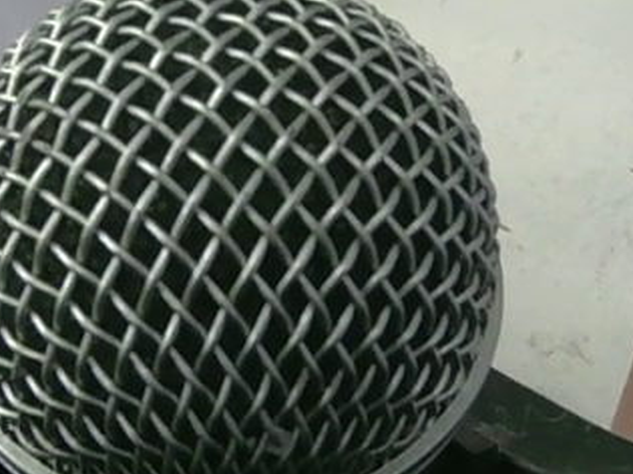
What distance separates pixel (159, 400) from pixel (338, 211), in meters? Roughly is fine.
Approximately 0.02 m.
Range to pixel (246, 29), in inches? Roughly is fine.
Roughly 3 in from the viewpoint.
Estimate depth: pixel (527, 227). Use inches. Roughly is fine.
About 23 in.
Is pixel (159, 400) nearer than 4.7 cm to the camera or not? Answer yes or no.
no
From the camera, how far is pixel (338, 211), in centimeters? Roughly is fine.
Depth: 7 cm.
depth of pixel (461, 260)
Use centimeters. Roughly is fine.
Looks like 8 cm.
